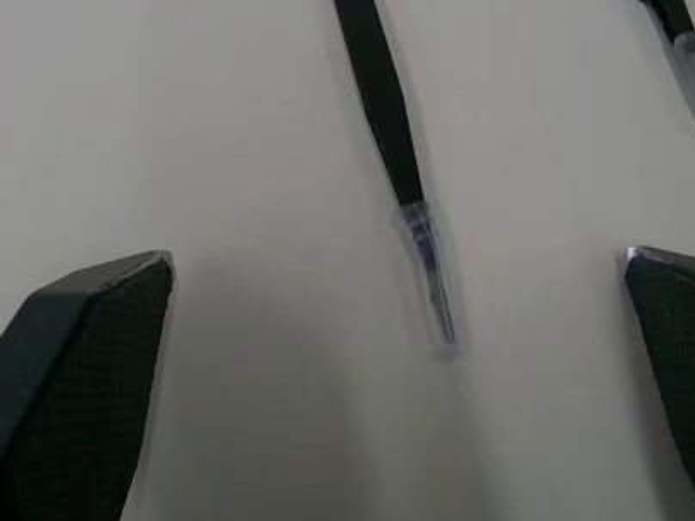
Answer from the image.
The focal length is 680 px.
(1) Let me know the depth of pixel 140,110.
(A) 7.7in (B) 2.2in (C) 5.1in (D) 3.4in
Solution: C
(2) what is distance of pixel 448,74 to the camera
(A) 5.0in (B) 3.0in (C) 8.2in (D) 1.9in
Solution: A
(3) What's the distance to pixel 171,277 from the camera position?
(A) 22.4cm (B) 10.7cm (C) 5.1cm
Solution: B
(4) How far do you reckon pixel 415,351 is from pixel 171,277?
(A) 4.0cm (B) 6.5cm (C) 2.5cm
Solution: A
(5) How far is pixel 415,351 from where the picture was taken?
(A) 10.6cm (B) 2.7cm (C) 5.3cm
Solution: A
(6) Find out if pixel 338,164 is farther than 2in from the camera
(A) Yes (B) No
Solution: A
